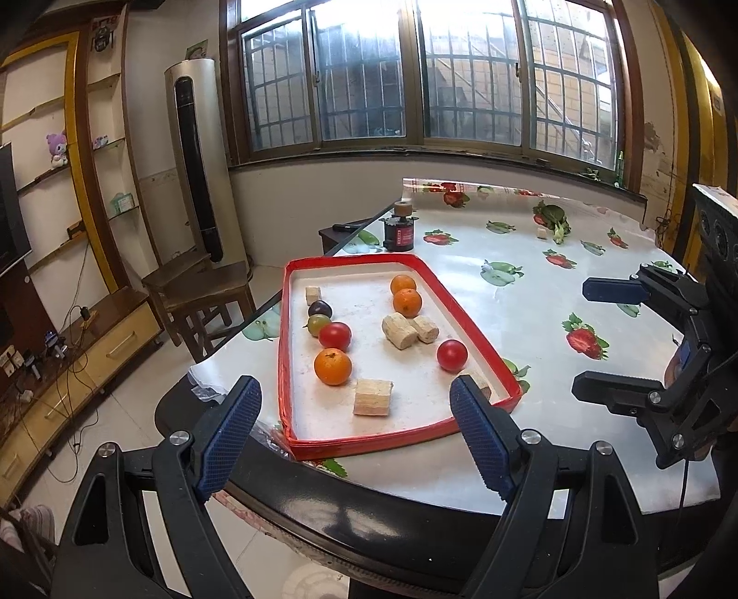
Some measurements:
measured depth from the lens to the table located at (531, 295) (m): 0.38
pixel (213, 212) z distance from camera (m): 1.71
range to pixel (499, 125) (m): 1.25
